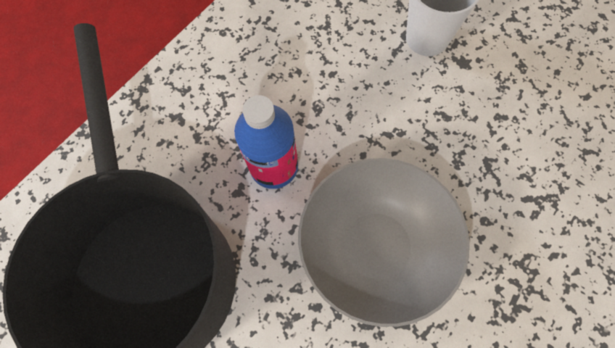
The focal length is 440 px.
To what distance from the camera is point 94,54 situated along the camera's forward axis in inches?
18.48

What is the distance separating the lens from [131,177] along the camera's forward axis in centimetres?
45.8

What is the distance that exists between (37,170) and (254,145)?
12.75 inches

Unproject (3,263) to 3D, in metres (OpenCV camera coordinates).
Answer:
(-0.367, 0.108, 0.530)

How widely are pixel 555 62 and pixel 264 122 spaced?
0.439m

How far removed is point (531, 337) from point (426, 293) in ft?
0.421

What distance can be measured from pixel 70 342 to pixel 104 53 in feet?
4.621

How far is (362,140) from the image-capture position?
22.56 inches

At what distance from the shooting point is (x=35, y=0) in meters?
1.717

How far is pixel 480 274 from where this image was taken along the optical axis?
0.510m

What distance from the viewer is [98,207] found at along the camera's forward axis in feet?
1.633

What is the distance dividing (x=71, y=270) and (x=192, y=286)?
0.465ft

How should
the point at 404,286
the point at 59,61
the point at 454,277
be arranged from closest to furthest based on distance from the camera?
1. the point at 454,277
2. the point at 404,286
3. the point at 59,61

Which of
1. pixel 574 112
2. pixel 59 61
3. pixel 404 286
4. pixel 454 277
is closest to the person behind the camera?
pixel 454 277

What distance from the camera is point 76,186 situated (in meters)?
0.443

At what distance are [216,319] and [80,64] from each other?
30.5 cm

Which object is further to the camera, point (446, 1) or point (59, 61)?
point (59, 61)

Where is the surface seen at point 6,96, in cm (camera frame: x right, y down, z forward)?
(-107.6, -27.6, 156.9)

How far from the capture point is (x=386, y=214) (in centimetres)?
53.3

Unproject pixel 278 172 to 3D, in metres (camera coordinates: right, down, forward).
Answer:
(-0.033, -0.002, 0.503)

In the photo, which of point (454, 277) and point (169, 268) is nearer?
point (454, 277)

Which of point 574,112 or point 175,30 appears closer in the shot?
point 574,112

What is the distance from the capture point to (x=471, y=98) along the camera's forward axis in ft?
1.935
